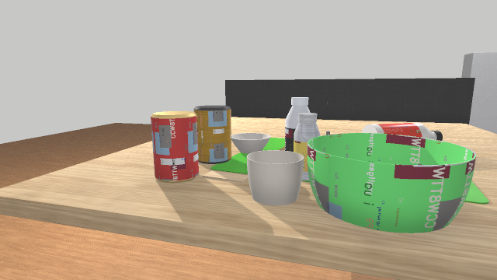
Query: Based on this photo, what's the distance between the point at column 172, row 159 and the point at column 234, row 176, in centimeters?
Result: 10.6
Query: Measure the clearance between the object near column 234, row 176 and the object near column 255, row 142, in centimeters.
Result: 13.2
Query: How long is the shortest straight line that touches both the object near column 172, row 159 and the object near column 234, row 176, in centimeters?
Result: 0.7
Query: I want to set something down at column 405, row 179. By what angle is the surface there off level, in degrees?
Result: 89
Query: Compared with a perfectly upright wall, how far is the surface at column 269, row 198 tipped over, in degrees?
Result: 12
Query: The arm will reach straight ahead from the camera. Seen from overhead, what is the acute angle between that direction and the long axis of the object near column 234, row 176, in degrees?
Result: 66
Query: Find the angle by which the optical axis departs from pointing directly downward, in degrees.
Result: 79
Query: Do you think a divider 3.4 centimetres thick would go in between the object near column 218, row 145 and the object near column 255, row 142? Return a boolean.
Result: False
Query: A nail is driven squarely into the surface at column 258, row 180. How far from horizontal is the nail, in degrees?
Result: 6
